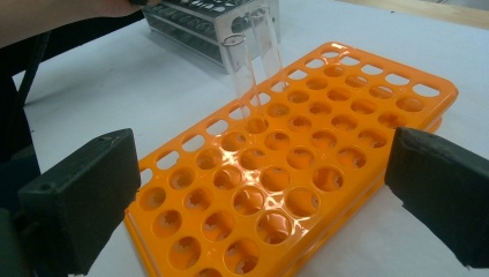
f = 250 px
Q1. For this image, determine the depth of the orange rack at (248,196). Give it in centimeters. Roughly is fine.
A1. 16

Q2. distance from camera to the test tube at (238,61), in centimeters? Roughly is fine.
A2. 15

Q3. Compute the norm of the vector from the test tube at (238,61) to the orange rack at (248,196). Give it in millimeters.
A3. 83

